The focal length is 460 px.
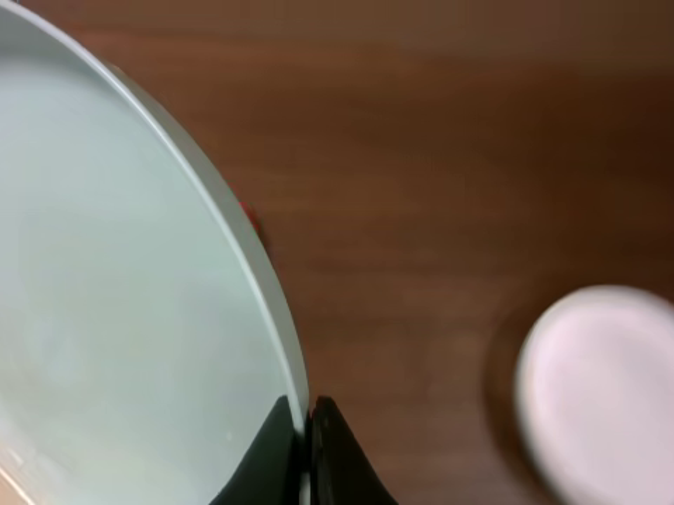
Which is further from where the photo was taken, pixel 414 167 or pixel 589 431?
pixel 414 167

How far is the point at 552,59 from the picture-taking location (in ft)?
1.583

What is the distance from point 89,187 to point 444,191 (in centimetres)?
34.8

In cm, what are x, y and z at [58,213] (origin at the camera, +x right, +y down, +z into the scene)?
(-6.8, -0.9, 10.5)

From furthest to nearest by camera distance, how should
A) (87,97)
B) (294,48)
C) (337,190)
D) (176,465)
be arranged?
(294,48)
(337,190)
(176,465)
(87,97)

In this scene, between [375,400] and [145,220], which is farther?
[375,400]

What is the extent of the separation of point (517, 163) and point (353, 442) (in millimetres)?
418

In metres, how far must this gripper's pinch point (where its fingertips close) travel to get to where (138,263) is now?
0.050

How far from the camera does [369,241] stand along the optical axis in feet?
1.241

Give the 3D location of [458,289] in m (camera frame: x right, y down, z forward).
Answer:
(0.098, 0.030, 0.380)

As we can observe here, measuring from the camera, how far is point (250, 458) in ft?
0.216

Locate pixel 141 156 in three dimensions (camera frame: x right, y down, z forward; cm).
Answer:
(-4.1, -2.0, 9.1)

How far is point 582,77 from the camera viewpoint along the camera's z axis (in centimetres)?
49.5

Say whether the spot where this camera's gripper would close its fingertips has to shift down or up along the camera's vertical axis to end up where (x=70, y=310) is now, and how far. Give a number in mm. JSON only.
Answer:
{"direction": "up", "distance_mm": 19}

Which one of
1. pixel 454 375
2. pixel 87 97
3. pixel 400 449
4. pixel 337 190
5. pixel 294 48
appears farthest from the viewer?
pixel 294 48

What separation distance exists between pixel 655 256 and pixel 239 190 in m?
0.380

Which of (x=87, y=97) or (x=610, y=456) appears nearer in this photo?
(x=87, y=97)

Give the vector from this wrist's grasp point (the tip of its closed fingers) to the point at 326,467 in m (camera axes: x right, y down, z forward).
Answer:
(0.005, -0.004, -0.031)

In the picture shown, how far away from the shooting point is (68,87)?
93 mm

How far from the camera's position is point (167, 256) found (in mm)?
97

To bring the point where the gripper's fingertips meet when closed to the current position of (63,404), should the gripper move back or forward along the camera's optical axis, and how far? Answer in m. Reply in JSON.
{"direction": "forward", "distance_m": 0.028}

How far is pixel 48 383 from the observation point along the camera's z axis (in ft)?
0.404

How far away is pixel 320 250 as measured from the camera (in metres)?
0.367

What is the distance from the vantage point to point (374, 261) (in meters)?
0.373

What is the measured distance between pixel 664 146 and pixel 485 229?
0.777ft

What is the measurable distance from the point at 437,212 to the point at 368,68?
15.9 centimetres
